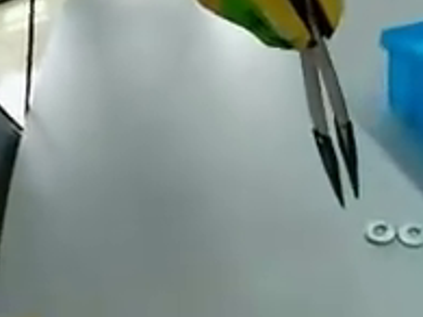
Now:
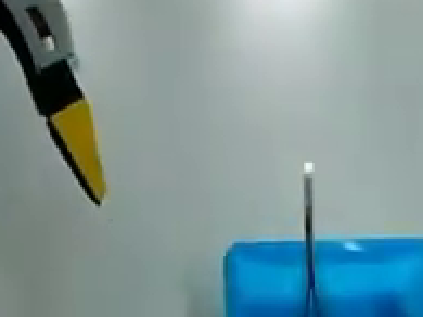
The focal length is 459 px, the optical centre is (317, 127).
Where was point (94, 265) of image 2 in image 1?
[255, 123]
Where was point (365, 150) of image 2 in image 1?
[413, 16]
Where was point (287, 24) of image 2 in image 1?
out of view
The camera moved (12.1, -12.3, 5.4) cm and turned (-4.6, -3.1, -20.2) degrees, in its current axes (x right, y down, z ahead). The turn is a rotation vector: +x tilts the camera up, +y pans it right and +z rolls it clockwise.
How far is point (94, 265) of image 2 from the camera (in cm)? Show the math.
Same point in image 1: (255, 123)
Lens distortion: too large to triangulate
Depth ~ 25.1 cm
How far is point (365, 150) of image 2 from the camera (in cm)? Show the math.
Same point in image 1: (413, 16)
Lens distortion: small
With the camera's turn undone = (413, 16) rotated by (4.6, 3.1, 20.2) degrees = (481, 21)
Disparity in y = 21 - 150 = -129 px
Pixels from centre = 21 - 127 = -106 px
Depth = (focal length * move down - pixels from centre * move ahead) / disparity = (459 * (-12.3) - (-106) * 5.4) / (-129) = (-5645.7 - (-572.4)) / (-129) = -5073.3 / (-129) = 39.3 cm
